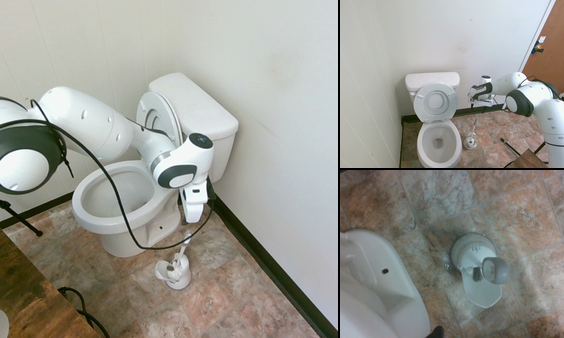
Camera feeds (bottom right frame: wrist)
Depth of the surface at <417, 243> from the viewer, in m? I'd estimate 0.657 metres.
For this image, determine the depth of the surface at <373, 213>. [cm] Estimated at 65.3 centimetres.
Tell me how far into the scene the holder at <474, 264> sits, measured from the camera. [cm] It's roughly 47.4 centimetres from the lens.
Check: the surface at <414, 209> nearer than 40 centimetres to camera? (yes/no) no
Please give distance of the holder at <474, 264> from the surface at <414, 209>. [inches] Somewhere around 11.3 inches.
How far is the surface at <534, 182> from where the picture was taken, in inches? Maybe 24.8 inches.
